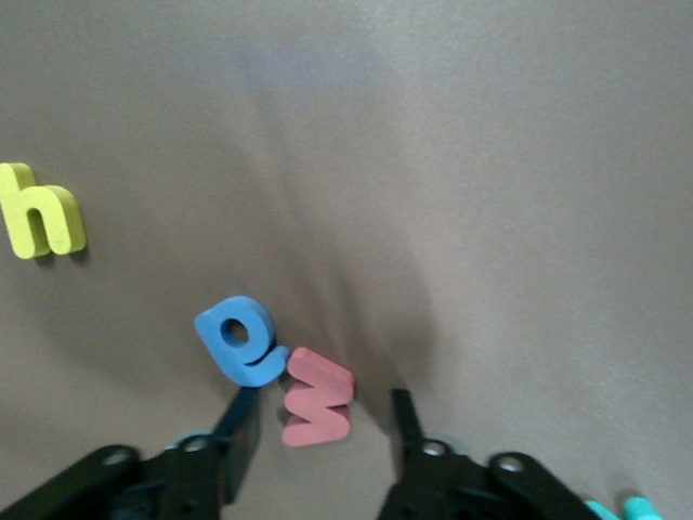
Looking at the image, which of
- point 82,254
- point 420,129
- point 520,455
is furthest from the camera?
point 82,254

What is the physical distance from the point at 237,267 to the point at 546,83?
0.382 ft

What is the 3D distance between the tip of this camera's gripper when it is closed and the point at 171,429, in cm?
6.0

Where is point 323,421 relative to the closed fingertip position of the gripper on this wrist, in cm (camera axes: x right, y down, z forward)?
(0.1, -0.6, -1.5)

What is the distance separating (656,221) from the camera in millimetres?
131

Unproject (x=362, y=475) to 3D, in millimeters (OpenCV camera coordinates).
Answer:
(5, 81, 160)

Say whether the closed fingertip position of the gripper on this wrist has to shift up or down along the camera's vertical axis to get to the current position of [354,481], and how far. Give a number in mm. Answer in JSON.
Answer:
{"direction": "down", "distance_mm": 21}

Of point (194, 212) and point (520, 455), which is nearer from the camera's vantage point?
point (520, 455)

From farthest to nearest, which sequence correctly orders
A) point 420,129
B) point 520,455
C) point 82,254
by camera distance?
point 82,254 → point 420,129 → point 520,455

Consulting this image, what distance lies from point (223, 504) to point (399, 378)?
6.8 centimetres

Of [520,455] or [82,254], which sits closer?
[520,455]

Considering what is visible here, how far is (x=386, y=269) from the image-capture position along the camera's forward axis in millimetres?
143

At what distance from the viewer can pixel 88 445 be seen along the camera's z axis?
0.561 ft

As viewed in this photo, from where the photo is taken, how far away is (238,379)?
0.149m

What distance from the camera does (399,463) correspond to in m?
0.133

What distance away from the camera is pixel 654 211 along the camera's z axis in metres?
0.130

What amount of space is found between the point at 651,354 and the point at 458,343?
0.064 meters

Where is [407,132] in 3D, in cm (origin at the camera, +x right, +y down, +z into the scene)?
(1.8, -4.2, 13.4)

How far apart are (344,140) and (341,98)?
0.013 metres

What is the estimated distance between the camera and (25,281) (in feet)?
0.523

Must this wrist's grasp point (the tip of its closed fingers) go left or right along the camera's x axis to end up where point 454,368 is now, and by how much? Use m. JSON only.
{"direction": "right", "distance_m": 0.047}

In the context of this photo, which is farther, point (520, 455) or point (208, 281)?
point (208, 281)

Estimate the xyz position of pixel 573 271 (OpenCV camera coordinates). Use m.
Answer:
(0.073, 0.002, 0.137)

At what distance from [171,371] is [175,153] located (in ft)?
0.266

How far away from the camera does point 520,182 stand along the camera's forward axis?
5.24 inches

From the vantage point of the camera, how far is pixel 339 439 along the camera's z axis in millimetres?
158

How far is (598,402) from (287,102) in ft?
0.481
